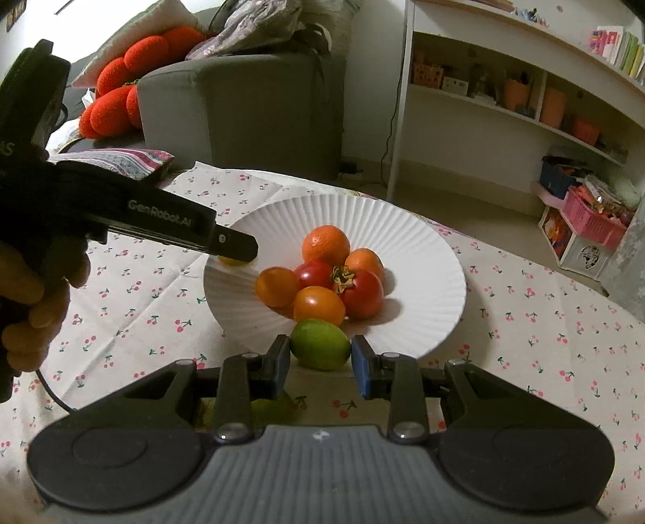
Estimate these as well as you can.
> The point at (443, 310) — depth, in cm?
About 20.6 centimetres from the camera.
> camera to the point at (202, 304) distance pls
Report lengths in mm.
Close to 254 millimetres.
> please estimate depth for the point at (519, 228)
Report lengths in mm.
Roughly 1031 millimetres from the viewpoint.
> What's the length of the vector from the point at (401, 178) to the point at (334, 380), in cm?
About 119.7 centimetres apart.
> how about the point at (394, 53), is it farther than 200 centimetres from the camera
No
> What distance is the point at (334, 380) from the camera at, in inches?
8.0 inches or so.
